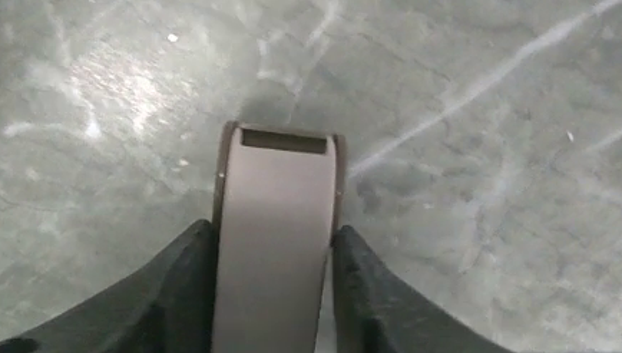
- Which is further into the scene, point (334, 2) or point (579, 286)?
- point (579, 286)
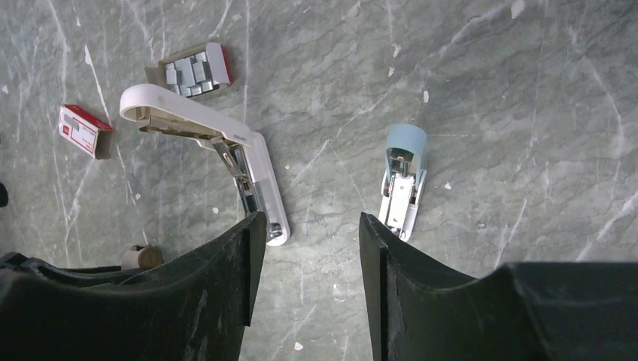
- Which is further into the scene, point (392, 177) or point (60, 104)?
- point (60, 104)
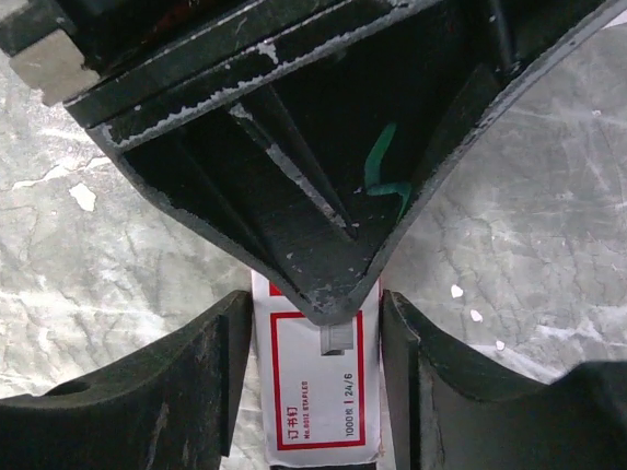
- Which is further into the scene, point (562, 173) or point (105, 108)?
- point (562, 173)
